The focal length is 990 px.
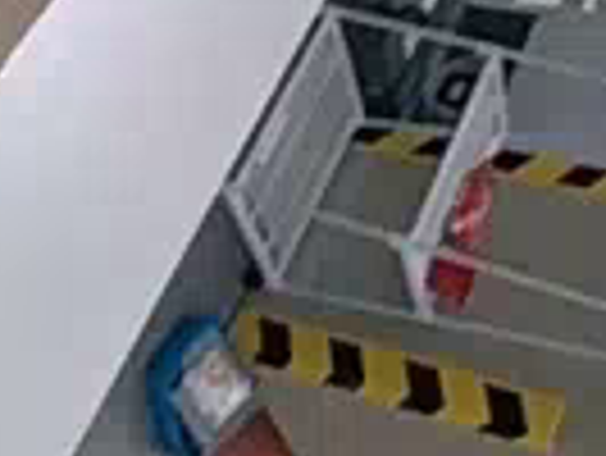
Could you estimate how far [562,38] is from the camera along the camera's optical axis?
278.5 centimetres

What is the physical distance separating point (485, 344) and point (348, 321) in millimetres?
321

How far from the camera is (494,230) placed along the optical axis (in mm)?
2398

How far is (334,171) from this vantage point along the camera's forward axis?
255.5cm

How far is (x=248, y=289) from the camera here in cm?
241.0

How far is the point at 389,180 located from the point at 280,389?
0.599 m

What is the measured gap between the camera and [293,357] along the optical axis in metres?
2.341

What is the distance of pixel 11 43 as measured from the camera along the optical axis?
37.4 cm

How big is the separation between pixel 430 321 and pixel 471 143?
40.3 centimetres

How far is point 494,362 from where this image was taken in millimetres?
2181

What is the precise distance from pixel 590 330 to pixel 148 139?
6.100 ft

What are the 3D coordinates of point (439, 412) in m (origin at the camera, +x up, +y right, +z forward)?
(-0.408, 0.303, 2.181)

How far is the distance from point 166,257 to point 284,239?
1.851m

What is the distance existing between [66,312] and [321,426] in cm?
220.0

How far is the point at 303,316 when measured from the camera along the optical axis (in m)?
2.341

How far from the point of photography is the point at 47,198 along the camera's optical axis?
0.424m

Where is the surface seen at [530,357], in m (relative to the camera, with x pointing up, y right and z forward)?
(-0.286, 0.503, 2.168)

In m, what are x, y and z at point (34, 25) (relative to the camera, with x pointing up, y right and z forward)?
(0.080, -0.106, 0.395)
